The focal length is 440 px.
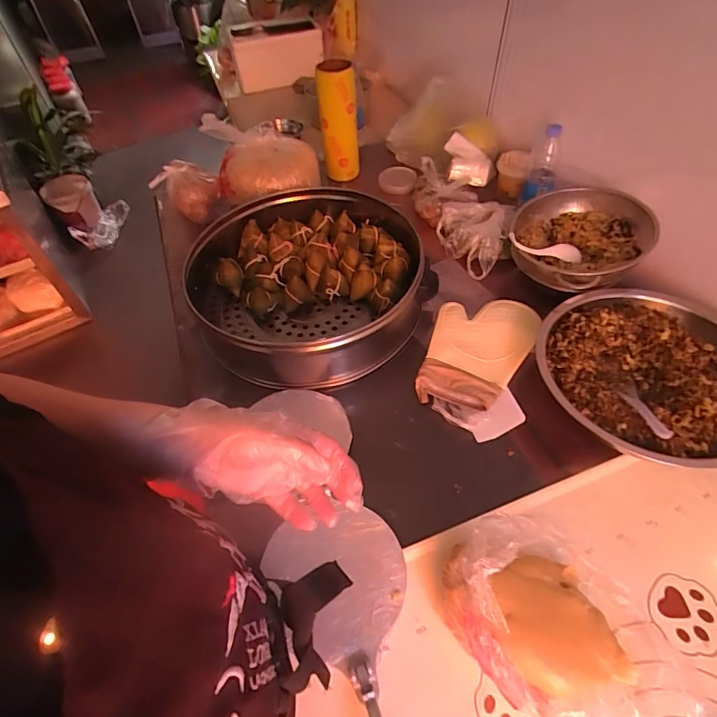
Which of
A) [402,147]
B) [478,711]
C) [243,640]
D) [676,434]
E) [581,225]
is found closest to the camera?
[243,640]

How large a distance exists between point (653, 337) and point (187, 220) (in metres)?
1.003

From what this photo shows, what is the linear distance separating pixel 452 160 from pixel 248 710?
3.682 ft

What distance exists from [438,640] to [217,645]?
0.380m

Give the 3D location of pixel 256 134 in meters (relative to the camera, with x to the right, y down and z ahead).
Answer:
(-0.242, -0.530, 1.043)

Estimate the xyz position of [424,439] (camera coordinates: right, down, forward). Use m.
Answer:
(0.109, 0.134, 0.725)

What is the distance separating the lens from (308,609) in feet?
1.258

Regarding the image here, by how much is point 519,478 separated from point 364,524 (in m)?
0.245

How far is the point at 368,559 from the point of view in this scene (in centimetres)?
59.4

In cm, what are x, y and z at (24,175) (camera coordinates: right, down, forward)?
(-162.0, -89.0, 213.7)

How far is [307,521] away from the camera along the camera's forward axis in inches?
15.21

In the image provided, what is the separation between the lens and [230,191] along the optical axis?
1027 millimetres

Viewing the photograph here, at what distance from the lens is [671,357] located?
674 mm

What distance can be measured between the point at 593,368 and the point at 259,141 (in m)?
0.873

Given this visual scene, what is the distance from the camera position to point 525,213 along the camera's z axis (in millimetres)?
957

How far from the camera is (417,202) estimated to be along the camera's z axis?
1.061 m

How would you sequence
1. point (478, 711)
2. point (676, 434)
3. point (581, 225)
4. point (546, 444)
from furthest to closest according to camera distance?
point (581, 225)
point (546, 444)
point (676, 434)
point (478, 711)

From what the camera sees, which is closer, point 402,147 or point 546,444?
point 546,444

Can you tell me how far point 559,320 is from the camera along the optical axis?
765 mm

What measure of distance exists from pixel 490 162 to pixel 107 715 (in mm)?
1148

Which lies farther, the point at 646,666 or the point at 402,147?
the point at 402,147

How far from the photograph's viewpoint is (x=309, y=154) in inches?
40.61

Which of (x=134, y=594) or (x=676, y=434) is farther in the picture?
(x=676, y=434)
